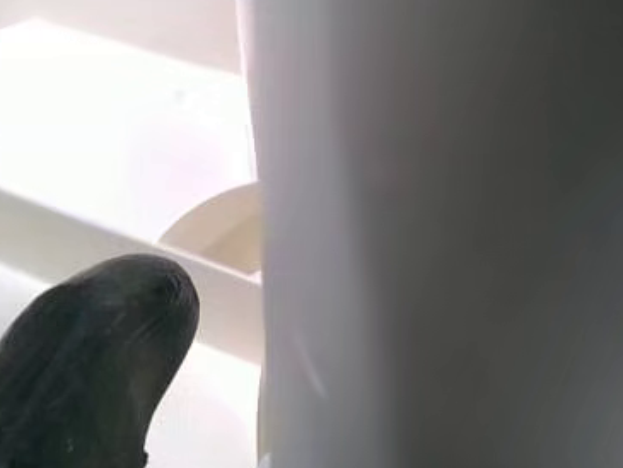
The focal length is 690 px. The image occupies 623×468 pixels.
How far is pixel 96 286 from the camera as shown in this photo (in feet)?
0.263

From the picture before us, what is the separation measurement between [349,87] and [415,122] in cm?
1.1

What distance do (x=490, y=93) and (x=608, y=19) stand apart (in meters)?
0.011

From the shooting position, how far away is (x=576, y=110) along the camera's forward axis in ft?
0.175

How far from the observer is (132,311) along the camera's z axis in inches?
3.07

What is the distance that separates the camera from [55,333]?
0.230ft

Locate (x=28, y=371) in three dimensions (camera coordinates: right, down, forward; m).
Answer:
(-0.026, 0.013, 0.066)

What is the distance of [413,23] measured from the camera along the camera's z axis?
61 millimetres

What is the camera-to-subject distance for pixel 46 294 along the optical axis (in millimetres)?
80

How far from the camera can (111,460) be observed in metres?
0.070

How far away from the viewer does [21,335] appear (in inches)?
2.78

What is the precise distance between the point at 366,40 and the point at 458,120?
0.014 metres

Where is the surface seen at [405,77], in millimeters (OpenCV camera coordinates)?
(9, -14, 63)

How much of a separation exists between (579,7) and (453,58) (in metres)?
0.011

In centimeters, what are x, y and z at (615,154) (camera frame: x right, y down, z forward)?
(2.4, -0.6, 5.4)

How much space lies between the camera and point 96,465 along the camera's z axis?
67 mm
